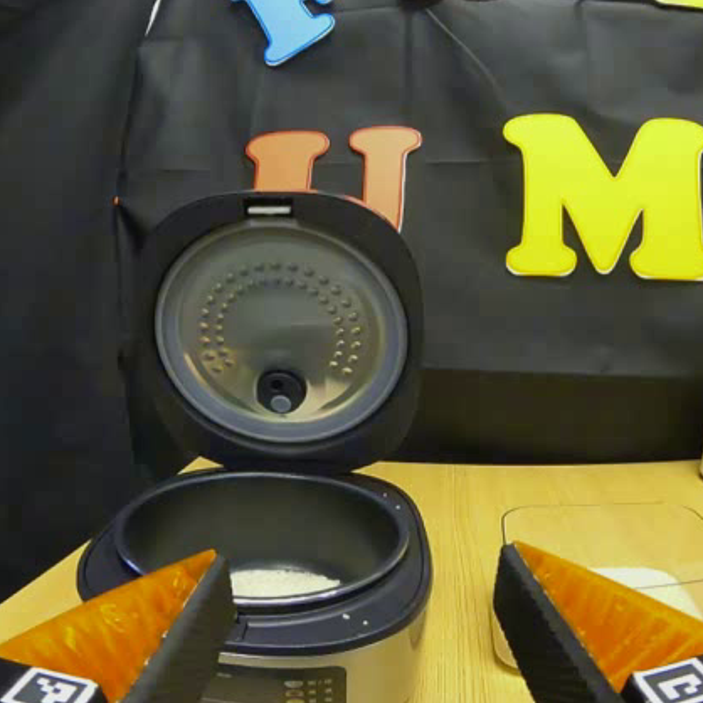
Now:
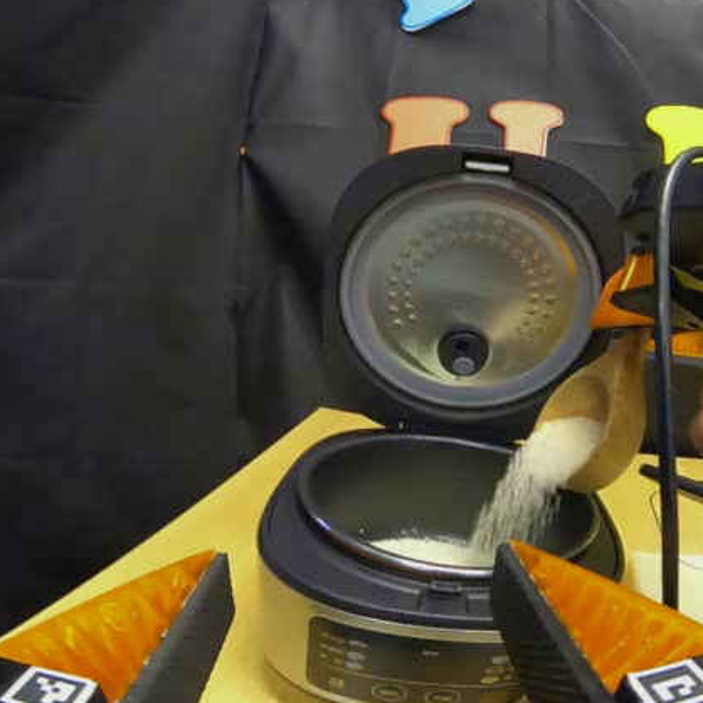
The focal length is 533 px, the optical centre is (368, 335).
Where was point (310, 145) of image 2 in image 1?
[179, 190]
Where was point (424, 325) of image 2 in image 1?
[242, 367]
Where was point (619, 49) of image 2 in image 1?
[475, 63]
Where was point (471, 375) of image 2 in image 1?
[292, 412]
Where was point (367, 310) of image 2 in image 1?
[186, 356]
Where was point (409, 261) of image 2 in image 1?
[215, 307]
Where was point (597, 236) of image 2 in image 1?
[389, 266]
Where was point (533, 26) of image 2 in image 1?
[391, 48]
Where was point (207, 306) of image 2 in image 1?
[94, 356]
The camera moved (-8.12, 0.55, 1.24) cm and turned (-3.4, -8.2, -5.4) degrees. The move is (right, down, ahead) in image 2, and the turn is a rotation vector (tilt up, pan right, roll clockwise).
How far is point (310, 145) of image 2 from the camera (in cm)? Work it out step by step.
In image 1: (179, 190)
Lens distortion: too large to triangulate
Estimated depth ≈ 91.0 cm
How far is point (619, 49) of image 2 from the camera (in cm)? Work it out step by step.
In image 1: (475, 63)
Lens distortion: too large to triangulate
Estimated depth ≈ 68.4 cm
